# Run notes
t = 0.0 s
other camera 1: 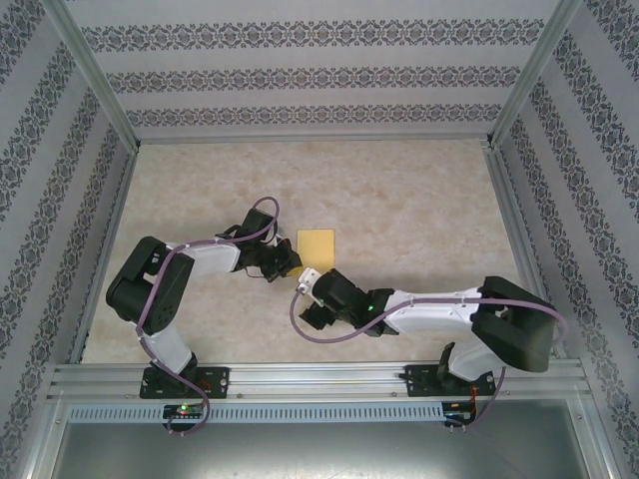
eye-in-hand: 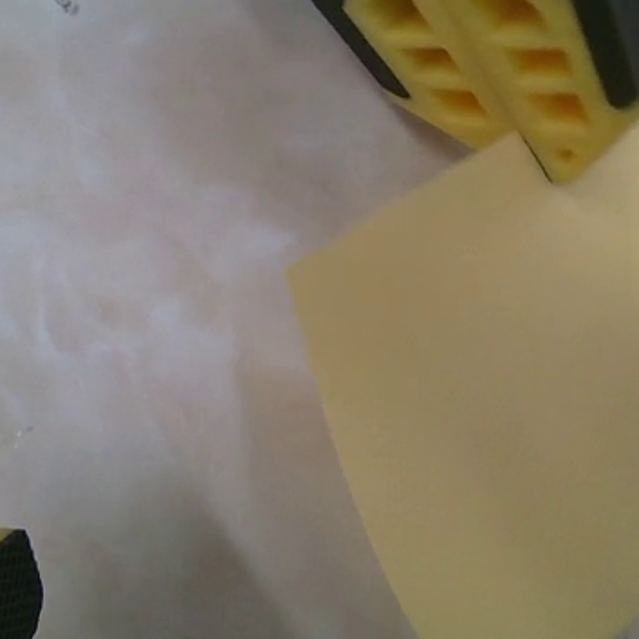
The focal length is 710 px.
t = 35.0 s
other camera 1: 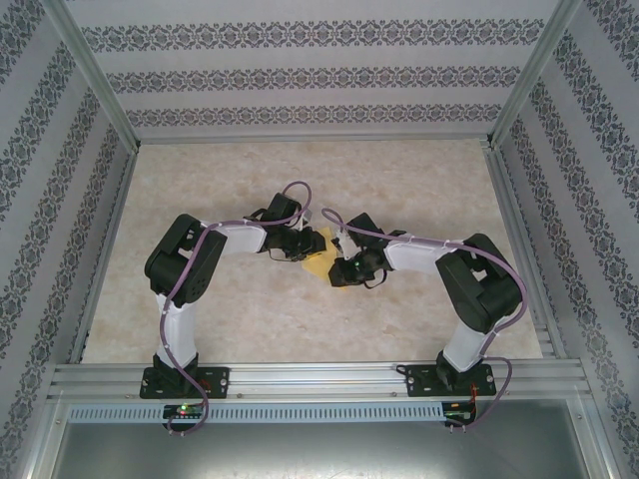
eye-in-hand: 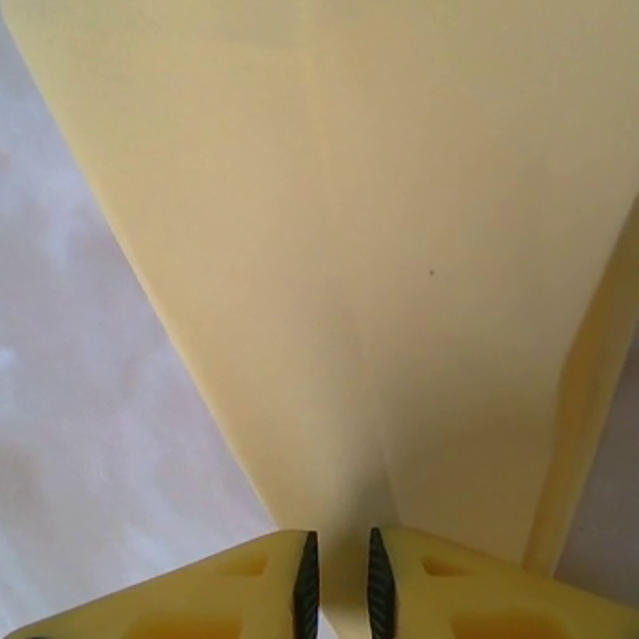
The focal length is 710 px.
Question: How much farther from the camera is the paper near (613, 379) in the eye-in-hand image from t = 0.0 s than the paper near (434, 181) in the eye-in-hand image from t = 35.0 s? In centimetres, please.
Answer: 7.9 cm

